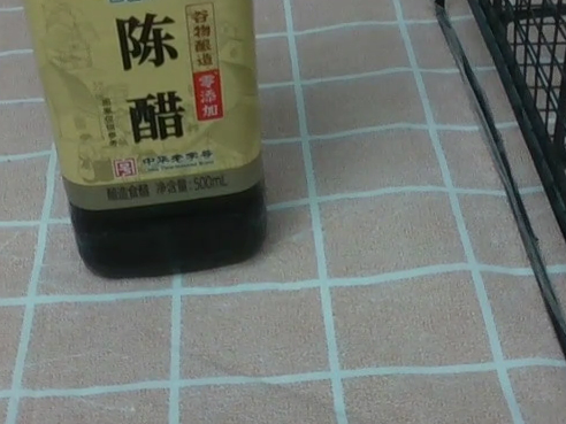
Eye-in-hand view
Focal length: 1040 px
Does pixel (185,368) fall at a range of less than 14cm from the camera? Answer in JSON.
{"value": false}
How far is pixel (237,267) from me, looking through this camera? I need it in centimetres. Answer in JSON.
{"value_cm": 34.8}
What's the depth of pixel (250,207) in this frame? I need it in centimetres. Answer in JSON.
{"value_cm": 33.7}
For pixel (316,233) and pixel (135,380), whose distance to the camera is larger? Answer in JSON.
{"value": "pixel (316,233)"}
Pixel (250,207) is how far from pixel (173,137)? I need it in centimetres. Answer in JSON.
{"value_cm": 4.0}
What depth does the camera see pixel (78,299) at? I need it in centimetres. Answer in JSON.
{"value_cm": 33.9}
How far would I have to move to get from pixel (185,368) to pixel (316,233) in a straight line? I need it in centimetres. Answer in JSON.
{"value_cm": 7.3}
